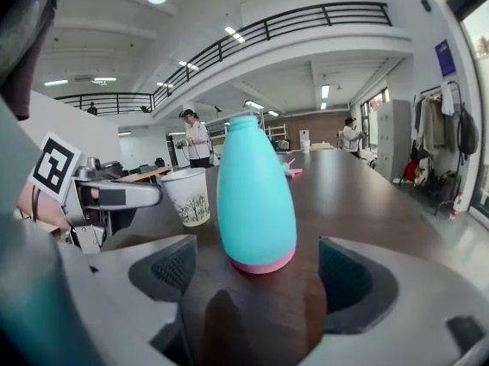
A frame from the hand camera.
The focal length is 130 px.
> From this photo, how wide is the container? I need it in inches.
2.9 in
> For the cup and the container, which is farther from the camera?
The cup
